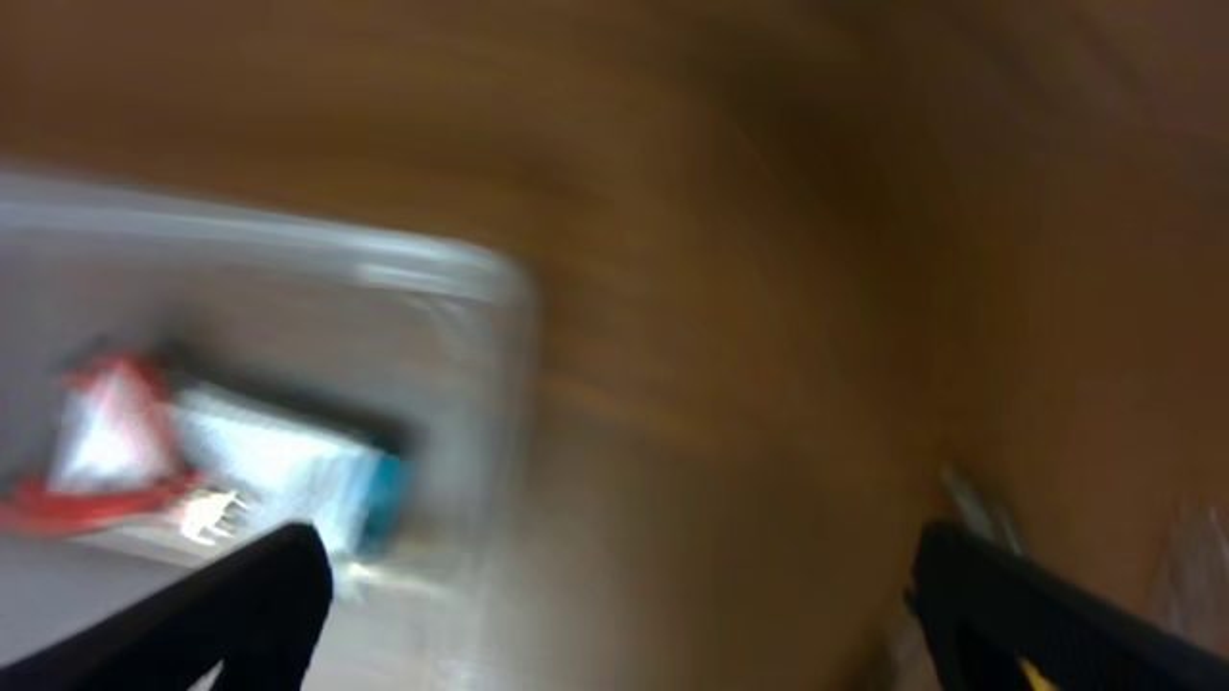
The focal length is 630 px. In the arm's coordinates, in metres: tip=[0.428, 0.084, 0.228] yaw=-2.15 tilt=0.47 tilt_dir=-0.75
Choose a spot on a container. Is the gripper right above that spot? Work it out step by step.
Container: pixel (369, 315)
Where the gripper would land: (574, 422)
Gap right in the image ~ -0.107 m
Gap up in the image ~ 0.056 m
Image right, in the arm's axes = (cos(yaw), sin(yaw)) = (cos(-2.15), sin(-2.15)) = (-0.547, -0.837)
Image up, in the arm's axes = (-sin(yaw), cos(yaw)) = (0.837, -0.547)
Move = gap right * image right + gap up * image up = -0.107 * (-0.547, -0.837) + 0.056 * (0.837, -0.547) = (0.105, 0.059) m
Target = tip + move = (0.428, 0.084) + (0.105, 0.059) = (0.533, 0.143) m
Length of the move = sqrt(0.105**2 + 0.059**2) = 0.120 m
Lined up (within 0.02 m)? 0.120 >= 0.02, so no
